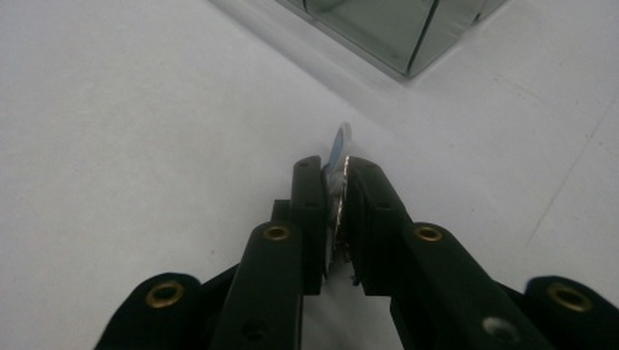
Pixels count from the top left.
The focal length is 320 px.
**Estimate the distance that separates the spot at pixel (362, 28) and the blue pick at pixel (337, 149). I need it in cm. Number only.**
9.0

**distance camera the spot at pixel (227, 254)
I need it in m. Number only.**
0.102

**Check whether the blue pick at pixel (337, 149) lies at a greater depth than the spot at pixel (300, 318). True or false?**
True

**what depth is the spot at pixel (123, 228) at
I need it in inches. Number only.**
4.1

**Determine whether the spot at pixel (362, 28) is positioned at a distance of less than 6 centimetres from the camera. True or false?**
False

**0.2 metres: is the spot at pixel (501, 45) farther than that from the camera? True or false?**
False

